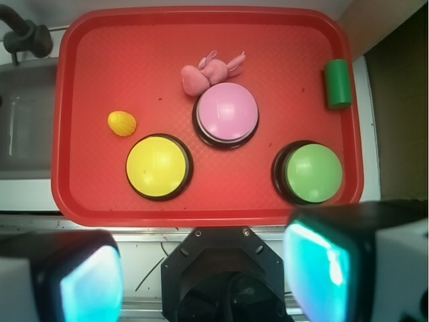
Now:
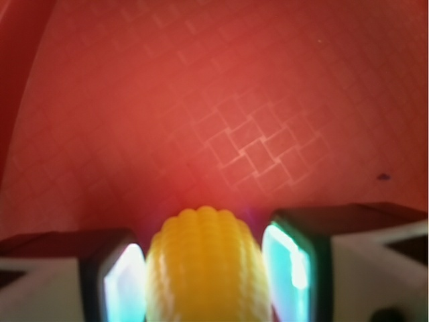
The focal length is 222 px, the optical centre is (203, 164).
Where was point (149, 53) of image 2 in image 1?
[99, 85]
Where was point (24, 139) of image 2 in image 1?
[75, 112]
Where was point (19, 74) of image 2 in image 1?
[70, 97]
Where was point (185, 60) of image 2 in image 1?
[108, 85]
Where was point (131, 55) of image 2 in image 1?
[95, 87]
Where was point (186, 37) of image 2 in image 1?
[107, 79]
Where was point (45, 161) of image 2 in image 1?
[81, 115]
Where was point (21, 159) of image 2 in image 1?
[75, 116]
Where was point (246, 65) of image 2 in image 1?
[122, 82]
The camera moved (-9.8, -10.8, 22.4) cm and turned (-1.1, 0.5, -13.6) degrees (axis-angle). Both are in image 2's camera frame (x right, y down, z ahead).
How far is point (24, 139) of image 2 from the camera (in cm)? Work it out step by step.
Same point in image 1: (75, 112)
Lens distortion: too large to triangulate
Depth by eye ≈ 6.8 cm
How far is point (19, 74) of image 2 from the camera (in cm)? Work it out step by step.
Same point in image 1: (70, 97)
Lens distortion: too large to triangulate
Depth by eye ≈ 6.6 cm
